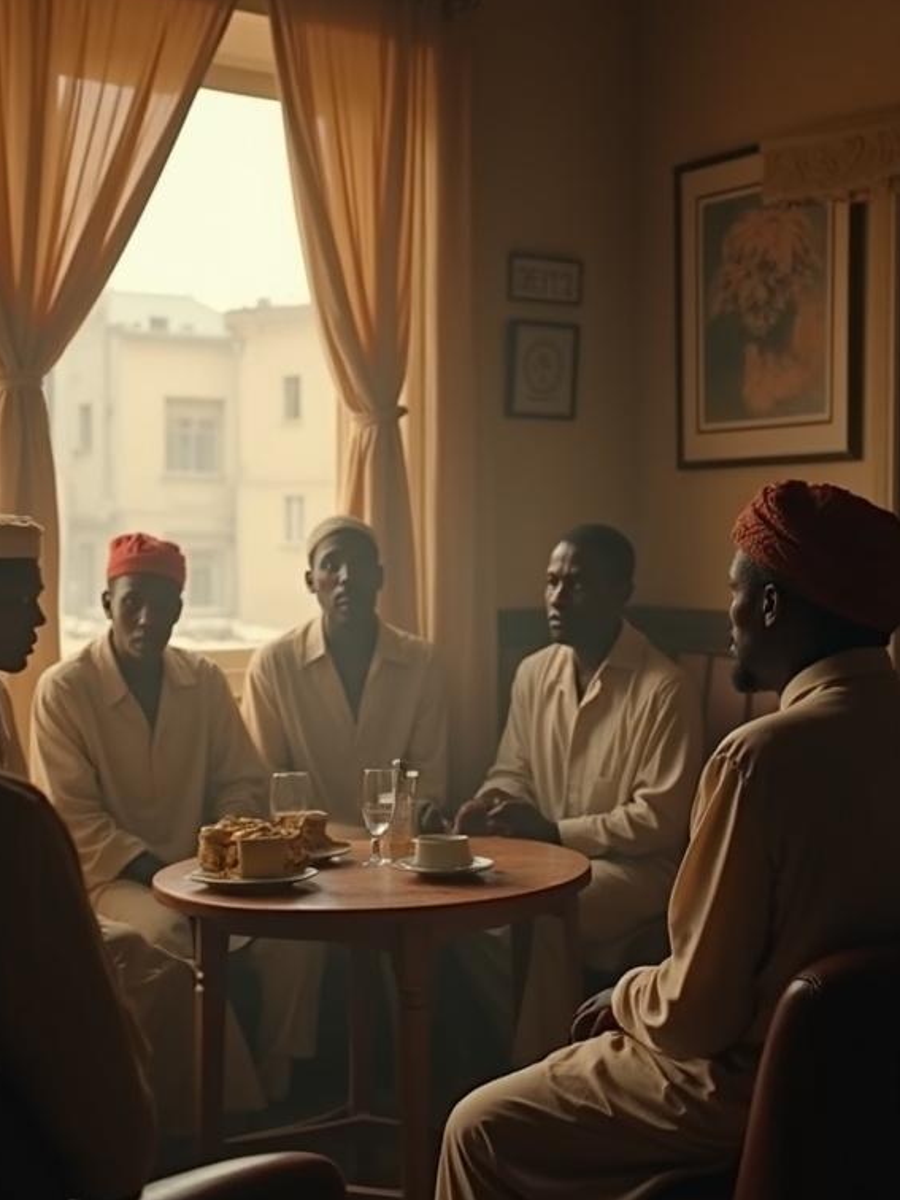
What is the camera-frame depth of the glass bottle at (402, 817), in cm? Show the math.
Edges: (408, 766), (395, 860)
True size across the line of sight ~ 19.9 cm
Apparent size = sqrt((408 - 395)**2 + (860 - 766)**2) = 95 px
Focal length ~ 1770 px
Depth = focal length * true size / apparent size = 1770 * 19.9 / 95 = 370.8 cm
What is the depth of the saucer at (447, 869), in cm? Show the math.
Edges: (401, 864), (493, 870)
True size across the line of sight ~ 18.8 cm
Apparent size = sqrt((493 - 401)**2 + (870 - 864)**2) = 92 px
Depth = focal length * true size / apparent size = 1770 * 18.8 / 92 = 361.7 cm
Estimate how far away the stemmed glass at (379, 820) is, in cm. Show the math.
Edges: (379, 768), (379, 862)
True size across the line of sight ~ 19.9 cm
Apparent size = 862 - 768 = 94 px
Depth = focal length * true size / apparent size = 1770 * 19.9 / 94 = 374.7 cm
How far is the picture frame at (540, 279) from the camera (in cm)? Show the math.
Edges: (506, 280), (584, 280)
True size across the line of sight ~ 23.8 cm
Apparent size = 584 - 506 = 78 px
Depth = focal length * true size / apparent size = 1770 * 23.8 / 78 = 540.1 cm
